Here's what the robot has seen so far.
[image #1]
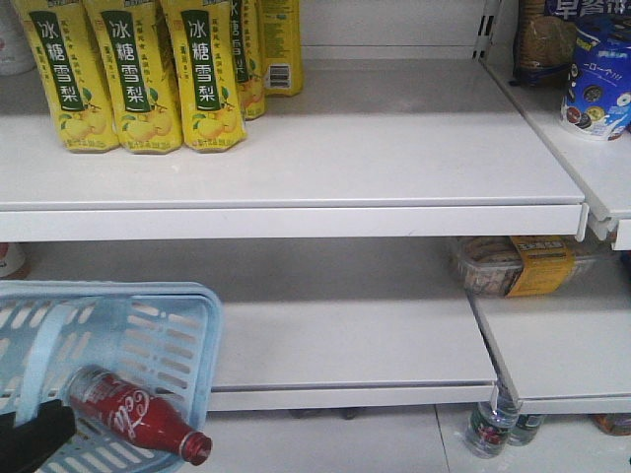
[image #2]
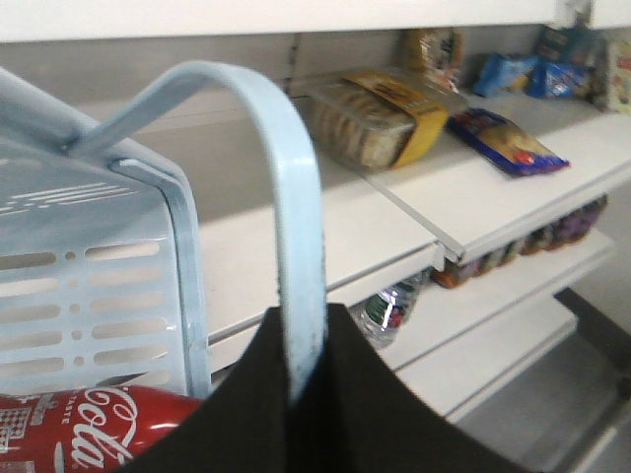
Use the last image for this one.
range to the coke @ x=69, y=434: 26cm
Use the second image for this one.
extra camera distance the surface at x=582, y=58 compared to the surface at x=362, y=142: 52cm
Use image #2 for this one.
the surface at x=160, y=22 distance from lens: 23cm
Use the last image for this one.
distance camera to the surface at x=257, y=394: 8cm
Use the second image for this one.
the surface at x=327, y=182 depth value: 66cm
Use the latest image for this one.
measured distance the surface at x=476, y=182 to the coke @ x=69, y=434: 65cm
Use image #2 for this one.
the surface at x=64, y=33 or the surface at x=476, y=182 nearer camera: the surface at x=64, y=33
